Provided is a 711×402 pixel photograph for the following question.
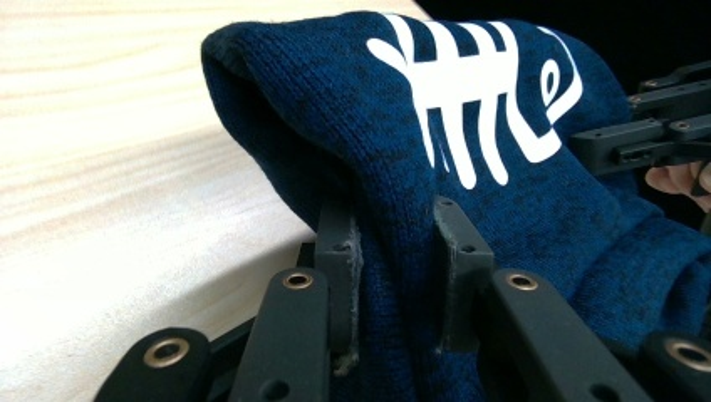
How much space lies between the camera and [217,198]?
17.4 cm

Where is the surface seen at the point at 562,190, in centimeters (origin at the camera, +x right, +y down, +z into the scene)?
(9.0, -0.5, 15.7)

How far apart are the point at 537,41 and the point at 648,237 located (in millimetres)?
108

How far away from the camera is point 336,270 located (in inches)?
2.99

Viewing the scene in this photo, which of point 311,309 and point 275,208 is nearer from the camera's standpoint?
point 311,309

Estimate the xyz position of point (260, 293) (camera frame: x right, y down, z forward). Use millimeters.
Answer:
(-42, 41, 159)

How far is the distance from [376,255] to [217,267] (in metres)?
0.096

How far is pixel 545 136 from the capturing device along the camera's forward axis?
0.532ft

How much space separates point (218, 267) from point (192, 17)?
173 millimetres

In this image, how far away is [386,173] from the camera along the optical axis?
8.3cm

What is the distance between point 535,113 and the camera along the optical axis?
162 millimetres

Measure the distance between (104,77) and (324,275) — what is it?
0.180 metres

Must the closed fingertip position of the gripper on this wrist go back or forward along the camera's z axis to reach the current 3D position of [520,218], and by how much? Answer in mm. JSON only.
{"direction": "forward", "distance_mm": 30}

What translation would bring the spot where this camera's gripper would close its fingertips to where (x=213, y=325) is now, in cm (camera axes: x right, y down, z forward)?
(-6.6, 4.2, 3.0)

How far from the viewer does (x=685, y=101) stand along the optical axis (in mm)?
201

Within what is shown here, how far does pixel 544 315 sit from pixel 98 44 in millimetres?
236

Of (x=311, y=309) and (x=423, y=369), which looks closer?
(x=311, y=309)

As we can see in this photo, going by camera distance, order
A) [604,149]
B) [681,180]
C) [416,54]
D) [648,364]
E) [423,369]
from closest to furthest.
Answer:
[648,364], [423,369], [416,54], [604,149], [681,180]

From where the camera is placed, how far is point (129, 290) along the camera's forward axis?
13.7cm

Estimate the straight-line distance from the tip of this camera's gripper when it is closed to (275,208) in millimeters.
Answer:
88

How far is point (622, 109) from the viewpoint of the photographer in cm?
19.6

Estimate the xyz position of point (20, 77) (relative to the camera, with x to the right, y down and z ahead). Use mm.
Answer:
(-150, -56, 163)

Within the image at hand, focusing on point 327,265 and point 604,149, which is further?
point 604,149

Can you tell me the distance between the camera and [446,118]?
0.119 m

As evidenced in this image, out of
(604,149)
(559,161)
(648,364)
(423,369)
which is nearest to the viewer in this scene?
(648,364)

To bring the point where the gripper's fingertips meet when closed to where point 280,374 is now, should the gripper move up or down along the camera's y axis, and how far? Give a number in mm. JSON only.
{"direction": "down", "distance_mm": 16}

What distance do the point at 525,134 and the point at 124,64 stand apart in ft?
0.667
